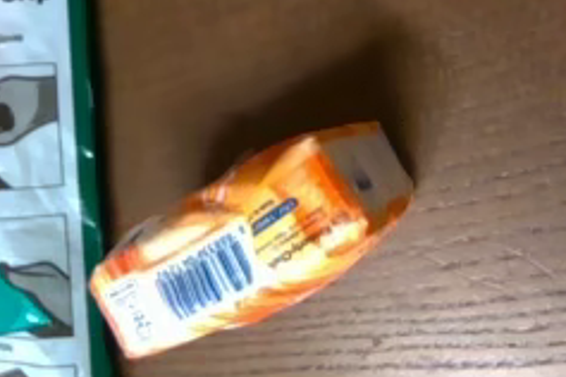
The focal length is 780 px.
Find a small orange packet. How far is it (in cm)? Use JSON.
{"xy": [273, 230], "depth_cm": 17.1}
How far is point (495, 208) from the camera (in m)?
0.20
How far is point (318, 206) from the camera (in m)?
0.17
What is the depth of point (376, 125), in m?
0.21
